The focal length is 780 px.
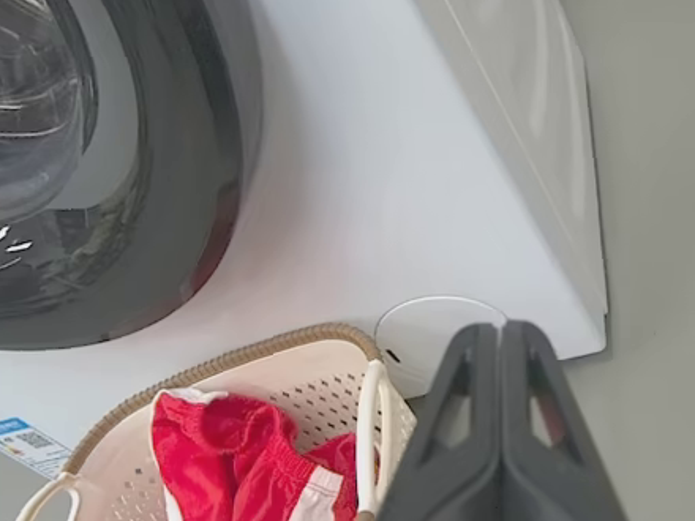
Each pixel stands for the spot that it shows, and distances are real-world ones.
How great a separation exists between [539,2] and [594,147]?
0.157 meters

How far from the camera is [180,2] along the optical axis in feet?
1.231

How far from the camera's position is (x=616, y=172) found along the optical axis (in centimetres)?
73.4

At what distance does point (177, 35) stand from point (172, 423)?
1.137 feet

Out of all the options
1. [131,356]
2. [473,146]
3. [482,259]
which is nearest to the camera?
[473,146]

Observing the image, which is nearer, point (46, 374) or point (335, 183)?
point (335, 183)

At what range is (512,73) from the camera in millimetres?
546

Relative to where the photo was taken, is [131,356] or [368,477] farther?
[131,356]

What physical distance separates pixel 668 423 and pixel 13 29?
48.7 centimetres

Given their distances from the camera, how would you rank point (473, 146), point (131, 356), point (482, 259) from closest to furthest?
1. point (473, 146)
2. point (482, 259)
3. point (131, 356)

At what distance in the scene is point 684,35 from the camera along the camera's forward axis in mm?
825

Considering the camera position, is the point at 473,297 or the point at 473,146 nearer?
the point at 473,146

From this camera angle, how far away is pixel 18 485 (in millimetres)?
986

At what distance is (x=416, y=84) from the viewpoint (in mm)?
435

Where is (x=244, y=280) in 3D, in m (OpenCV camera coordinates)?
(-0.073, 0.014, 0.578)

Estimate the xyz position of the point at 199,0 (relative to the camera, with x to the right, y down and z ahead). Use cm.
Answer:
(-6.6, -11.9, 37.3)

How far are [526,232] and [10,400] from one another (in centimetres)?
50.9

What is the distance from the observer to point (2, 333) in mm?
607

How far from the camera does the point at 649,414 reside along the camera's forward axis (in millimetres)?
531

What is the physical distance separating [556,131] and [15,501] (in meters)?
0.759

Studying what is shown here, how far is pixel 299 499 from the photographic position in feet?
1.763

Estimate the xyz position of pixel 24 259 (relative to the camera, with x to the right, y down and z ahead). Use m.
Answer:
(-0.222, 0.000, 0.580)

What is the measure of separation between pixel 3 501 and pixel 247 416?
512mm
